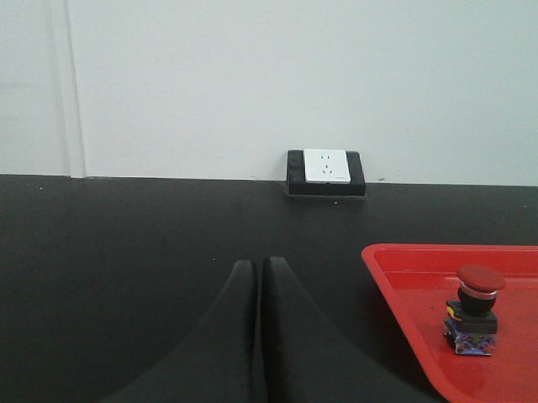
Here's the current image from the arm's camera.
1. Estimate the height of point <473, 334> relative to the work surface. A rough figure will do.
0.03 meters.
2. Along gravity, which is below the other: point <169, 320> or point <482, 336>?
Point <169, 320>.
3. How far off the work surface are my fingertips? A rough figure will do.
0.20 meters.
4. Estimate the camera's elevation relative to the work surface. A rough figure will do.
0.27 meters.
